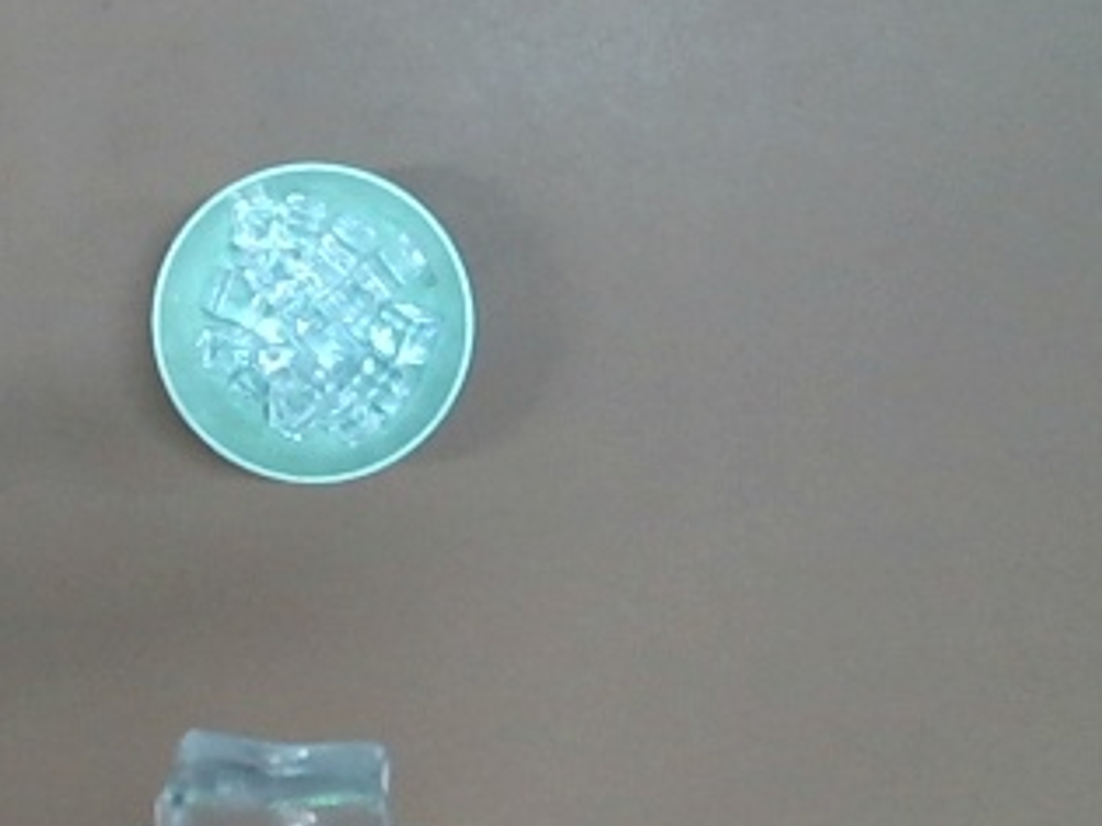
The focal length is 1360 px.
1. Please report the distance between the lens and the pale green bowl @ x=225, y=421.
59.7 cm
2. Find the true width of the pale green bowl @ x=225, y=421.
13.9 cm
